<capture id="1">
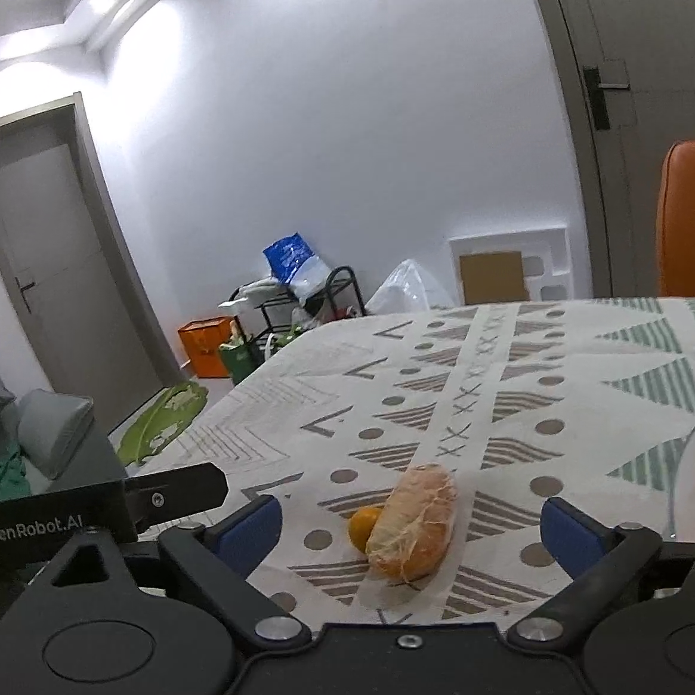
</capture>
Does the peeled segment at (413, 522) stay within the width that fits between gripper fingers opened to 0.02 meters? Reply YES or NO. NO
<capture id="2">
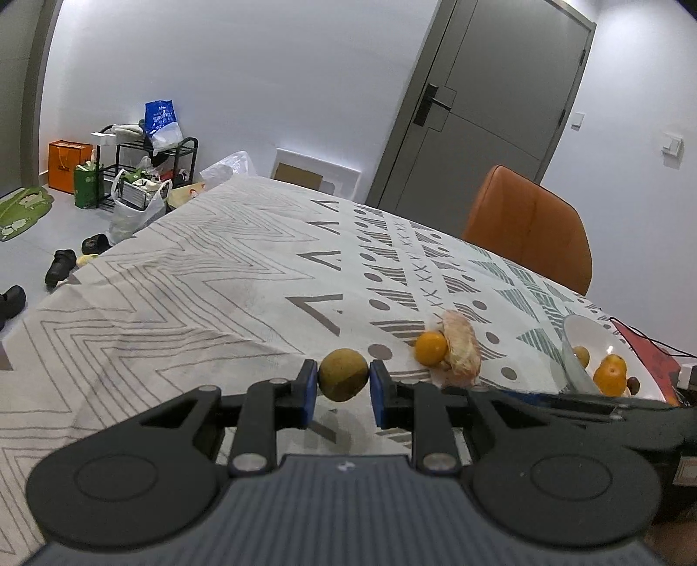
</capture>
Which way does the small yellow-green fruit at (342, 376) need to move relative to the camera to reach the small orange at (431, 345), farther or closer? Farther
